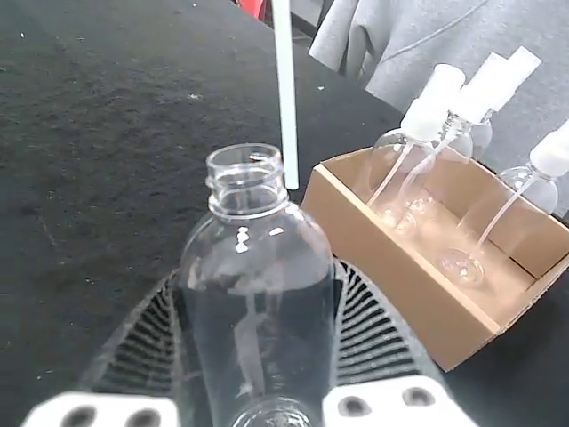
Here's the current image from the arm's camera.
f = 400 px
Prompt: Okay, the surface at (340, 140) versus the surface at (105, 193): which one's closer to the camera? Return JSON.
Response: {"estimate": "surface at (105, 193)"}

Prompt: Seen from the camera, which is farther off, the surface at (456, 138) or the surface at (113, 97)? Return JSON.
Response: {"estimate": "surface at (113, 97)"}

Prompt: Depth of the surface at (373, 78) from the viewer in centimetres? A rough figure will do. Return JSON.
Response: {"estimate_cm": 69}

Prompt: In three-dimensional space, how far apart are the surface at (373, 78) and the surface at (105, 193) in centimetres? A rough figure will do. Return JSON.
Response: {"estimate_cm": 53}

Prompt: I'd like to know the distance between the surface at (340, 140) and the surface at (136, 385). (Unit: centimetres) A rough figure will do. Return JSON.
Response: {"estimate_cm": 35}

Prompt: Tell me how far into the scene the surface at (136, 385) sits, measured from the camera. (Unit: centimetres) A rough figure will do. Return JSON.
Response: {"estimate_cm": 9}

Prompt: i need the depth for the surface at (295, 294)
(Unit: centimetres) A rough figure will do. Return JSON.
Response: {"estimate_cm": 10}

